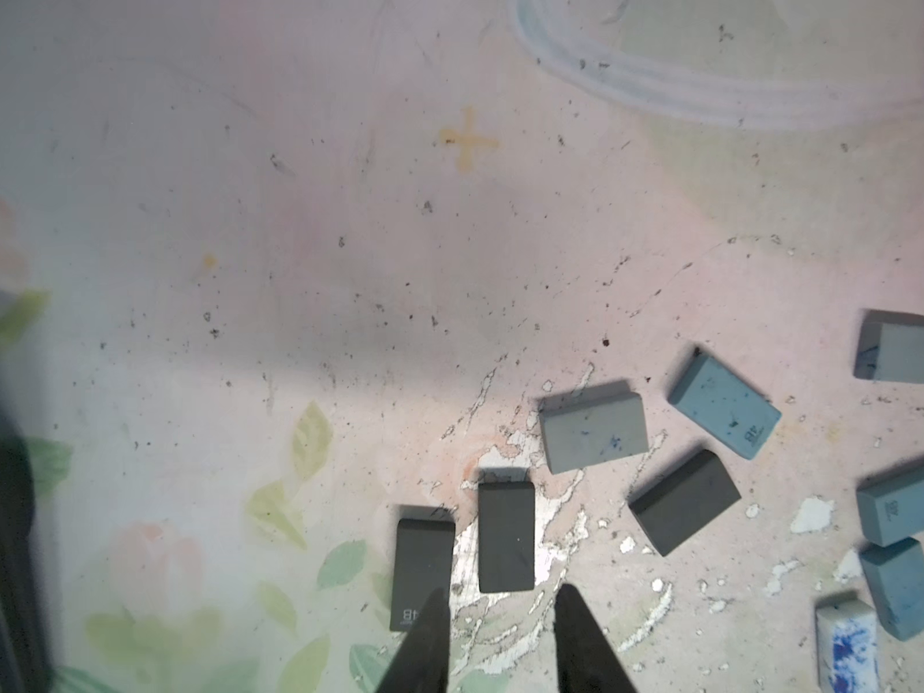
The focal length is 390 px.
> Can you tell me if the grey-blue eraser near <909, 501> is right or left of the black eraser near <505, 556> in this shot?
right
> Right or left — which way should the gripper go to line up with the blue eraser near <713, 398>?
right
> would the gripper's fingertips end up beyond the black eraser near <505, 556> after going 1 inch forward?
no
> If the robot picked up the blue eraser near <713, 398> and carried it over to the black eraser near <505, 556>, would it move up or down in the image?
down
